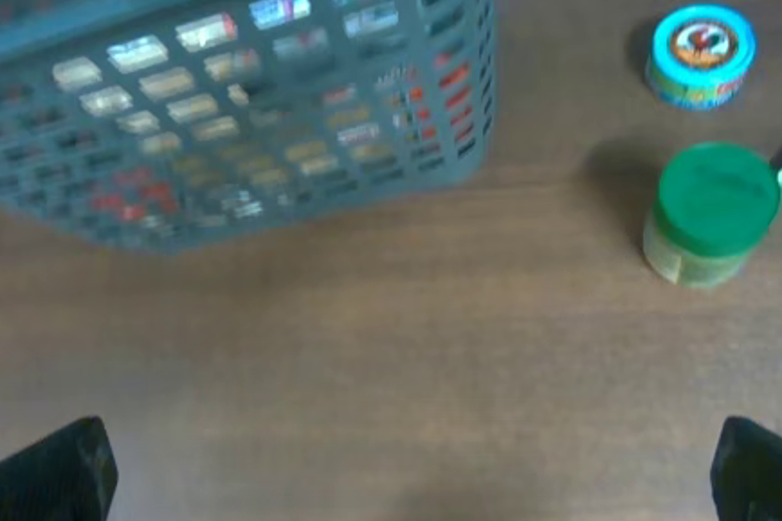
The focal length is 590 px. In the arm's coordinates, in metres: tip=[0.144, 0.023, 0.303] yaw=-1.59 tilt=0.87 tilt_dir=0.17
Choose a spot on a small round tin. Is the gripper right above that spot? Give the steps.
Small round tin: at (703, 47)
Spot straight below the gripper: (528, 484)
Offset right in the image ≈ 0.155 m
Offset up in the image ≈ 0.301 m
Image right, in the arm's axes = (cos(yaw), sin(yaw)) = (cos(-1.59), sin(-1.59)) = (-0.019, -1.000)
Image up, in the arm's axes = (-sin(yaw), cos(yaw)) = (1.000, -0.019)
Move = offset right * image right + offset up * image up = 0.155 * (-0.019, -1.000) + 0.301 * (1.000, -0.019) = (0.298, -0.161) m
Goal = tip + move = (0.144, 0.023) + (0.298, -0.161) = (0.442, -0.138) m
Length of the move = sqrt(0.298^2 + (-0.161)^2) = 0.339 m
Lined up (within 0.02 m)? 0.339 >= 0.02, so no
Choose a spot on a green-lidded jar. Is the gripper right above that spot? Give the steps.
Green-lidded jar: at (719, 191)
Spot straight below the gripper: (528, 484)
Offset right in the image ≈ 0.126 m
Offset up in the image ≈ 0.155 m
Image right, in the arm's axes = (cos(yaw), sin(yaw)) = (cos(-1.59), sin(-1.59)) = (-0.019, -1.000)
Image up, in the arm's axes = (-sin(yaw), cos(yaw)) = (1.000, -0.019)
Move = offset right * image right + offset up * image up = 0.126 * (-0.019, -1.000) + 0.155 * (1.000, -0.019) = (0.153, -0.129) m
Goal = tip + move = (0.144, 0.023) + (0.153, -0.129) = (0.297, -0.106) m
Length of the move = sqrt(0.153^2 + (-0.129)^2) = 0.200 m
Lined up (within 0.02 m)? 0.200 >= 0.02, so no
